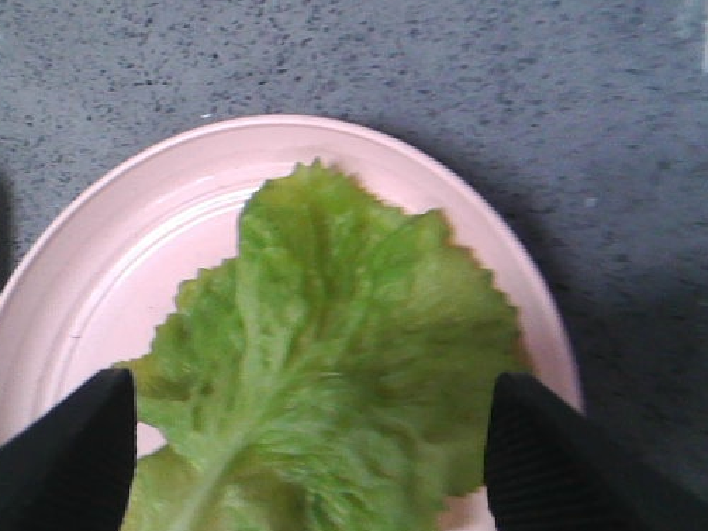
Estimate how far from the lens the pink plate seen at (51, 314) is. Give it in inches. 9.6 inches.
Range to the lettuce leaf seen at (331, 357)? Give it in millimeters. Around 210 millimeters.
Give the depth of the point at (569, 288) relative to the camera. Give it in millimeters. Estimated at 211 millimeters.
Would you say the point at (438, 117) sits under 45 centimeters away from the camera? Yes
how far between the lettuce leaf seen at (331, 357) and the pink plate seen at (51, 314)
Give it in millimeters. 106 millimeters or so.
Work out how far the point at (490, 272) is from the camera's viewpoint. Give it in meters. The point at (490, 272) sits about 0.199 meters away.
